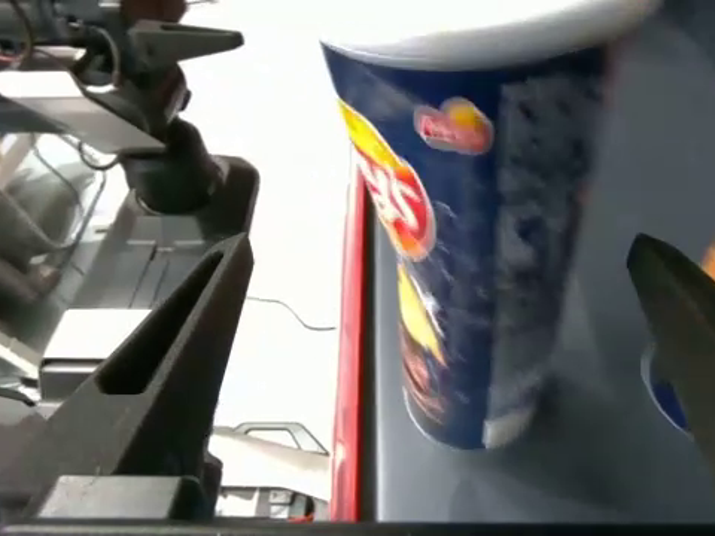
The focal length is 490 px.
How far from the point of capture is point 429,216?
12.4cm

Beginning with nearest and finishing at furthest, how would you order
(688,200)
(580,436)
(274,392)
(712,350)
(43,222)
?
(712,350) < (580,436) < (688,200) < (274,392) < (43,222)

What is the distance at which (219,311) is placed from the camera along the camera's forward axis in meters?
0.11

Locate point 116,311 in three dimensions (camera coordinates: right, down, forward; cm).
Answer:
(-22.7, 4.2, 48.6)

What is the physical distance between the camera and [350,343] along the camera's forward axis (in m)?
0.30

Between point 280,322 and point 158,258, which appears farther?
point 280,322

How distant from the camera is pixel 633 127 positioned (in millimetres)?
365

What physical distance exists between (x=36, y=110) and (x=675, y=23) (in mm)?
591

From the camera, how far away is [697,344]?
8.9 cm

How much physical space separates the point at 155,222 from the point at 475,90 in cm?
51.4

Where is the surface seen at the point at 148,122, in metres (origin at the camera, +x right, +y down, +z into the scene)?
(-0.187, -0.130, 0.456)

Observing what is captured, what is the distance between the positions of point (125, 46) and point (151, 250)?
204 millimetres

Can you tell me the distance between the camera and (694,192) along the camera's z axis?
1.045ft

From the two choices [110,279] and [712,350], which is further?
[110,279]

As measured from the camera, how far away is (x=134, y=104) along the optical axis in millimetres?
440

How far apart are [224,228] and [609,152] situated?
386 mm

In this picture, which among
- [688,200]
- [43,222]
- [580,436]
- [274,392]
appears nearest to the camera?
[580,436]

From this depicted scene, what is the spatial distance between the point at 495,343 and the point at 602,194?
22.4 cm

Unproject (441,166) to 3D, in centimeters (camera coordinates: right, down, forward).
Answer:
(1.9, -2.3, 10.9)

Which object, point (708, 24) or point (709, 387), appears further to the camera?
point (708, 24)

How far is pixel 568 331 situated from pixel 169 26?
0.37 meters

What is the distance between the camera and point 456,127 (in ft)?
0.33

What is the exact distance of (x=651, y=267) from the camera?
106mm
